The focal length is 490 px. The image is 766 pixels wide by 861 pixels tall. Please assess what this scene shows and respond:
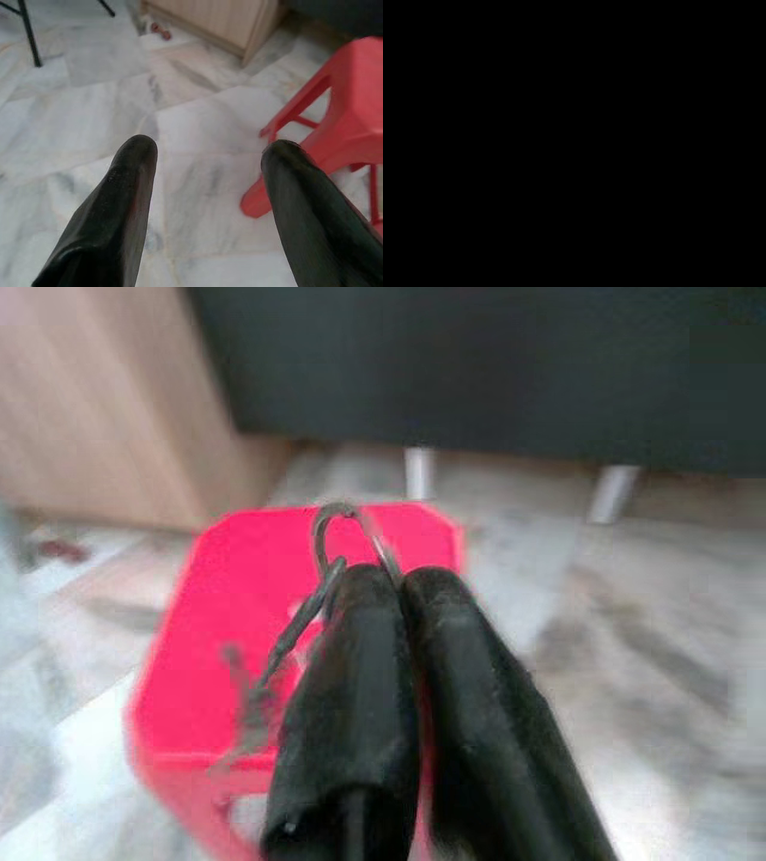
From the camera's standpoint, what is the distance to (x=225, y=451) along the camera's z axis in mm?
969

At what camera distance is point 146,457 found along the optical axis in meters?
0.860

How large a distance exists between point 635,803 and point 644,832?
36mm

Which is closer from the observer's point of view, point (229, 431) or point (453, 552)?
point (453, 552)

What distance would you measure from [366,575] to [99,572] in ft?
3.821

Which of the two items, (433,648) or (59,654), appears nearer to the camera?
(433,648)

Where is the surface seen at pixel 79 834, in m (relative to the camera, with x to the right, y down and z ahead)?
(-0.457, 0.401, 0.729)

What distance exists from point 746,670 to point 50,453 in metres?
1.316

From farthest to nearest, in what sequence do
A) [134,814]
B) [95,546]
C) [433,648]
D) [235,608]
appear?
[95,546] → [134,814] → [235,608] → [433,648]

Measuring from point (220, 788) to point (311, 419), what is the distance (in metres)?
0.717

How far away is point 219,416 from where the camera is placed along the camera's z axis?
933mm

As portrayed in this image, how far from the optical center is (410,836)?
0.207 feet

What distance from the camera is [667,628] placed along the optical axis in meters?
0.869

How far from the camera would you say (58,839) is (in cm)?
72.6

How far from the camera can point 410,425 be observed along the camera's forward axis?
0.878m

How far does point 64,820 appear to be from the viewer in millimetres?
743

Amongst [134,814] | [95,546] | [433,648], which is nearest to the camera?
[433,648]

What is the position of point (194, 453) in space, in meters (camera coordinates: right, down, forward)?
(-0.344, -0.211, 0.884)

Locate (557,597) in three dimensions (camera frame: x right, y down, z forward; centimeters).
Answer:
(33.7, 5.5, 92.7)

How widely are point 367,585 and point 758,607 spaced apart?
1062 millimetres

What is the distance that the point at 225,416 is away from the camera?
95.3cm

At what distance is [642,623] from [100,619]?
105.4cm

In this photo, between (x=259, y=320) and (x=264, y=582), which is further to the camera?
(x=259, y=320)
